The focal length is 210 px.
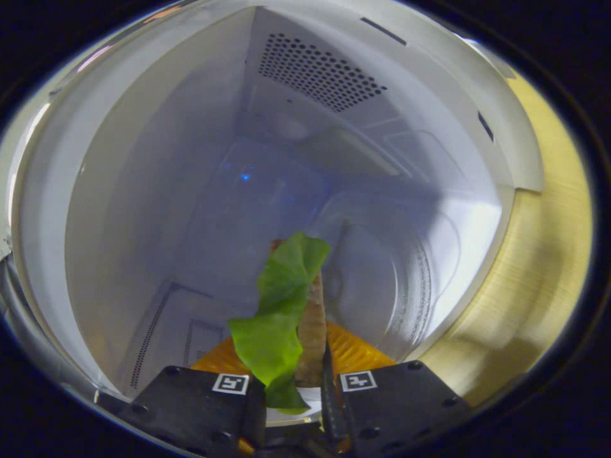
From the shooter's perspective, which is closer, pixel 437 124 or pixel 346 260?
pixel 437 124

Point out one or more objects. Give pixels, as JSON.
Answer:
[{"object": "food", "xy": [288, 305]}, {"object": "microwave oven", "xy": [275, 165]}]

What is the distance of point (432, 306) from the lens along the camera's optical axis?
0.112 metres

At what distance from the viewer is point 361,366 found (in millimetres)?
73

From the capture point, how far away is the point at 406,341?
0.373 ft

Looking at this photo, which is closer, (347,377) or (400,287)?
(347,377)

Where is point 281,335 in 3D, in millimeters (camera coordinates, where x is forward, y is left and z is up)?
(85, 10, -58)

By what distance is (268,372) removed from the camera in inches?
2.70

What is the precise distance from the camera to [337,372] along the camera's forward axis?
0.230 feet

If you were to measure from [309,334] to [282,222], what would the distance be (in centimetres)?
21.1

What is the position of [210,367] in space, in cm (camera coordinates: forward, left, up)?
(6.6, 4.3, -7.4)

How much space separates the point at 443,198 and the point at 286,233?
8.46 inches

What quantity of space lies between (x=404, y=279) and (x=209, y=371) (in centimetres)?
14.9

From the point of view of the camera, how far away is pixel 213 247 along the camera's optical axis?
26.4 cm

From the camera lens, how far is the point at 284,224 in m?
0.293

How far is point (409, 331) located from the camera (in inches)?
4.57

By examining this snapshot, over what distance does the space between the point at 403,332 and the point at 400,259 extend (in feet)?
0.223

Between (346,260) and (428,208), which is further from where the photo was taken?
(346,260)
